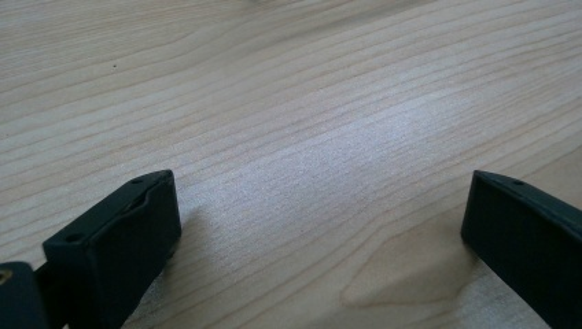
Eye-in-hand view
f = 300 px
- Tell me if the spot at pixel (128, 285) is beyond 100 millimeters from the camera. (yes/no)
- no
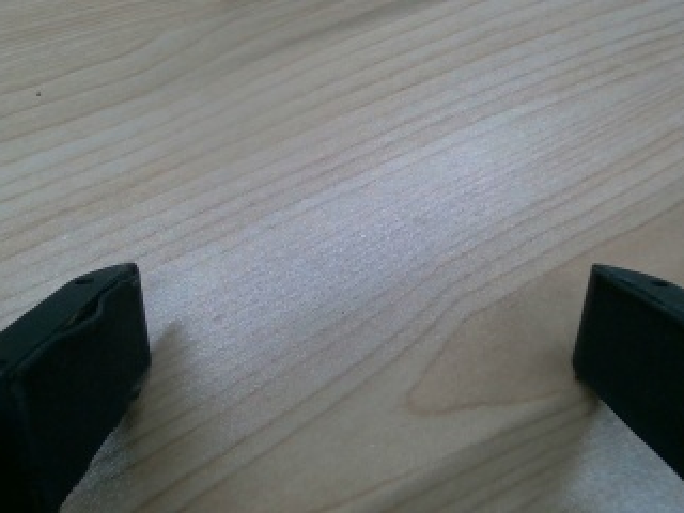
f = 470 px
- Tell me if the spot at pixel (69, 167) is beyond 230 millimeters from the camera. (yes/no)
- no
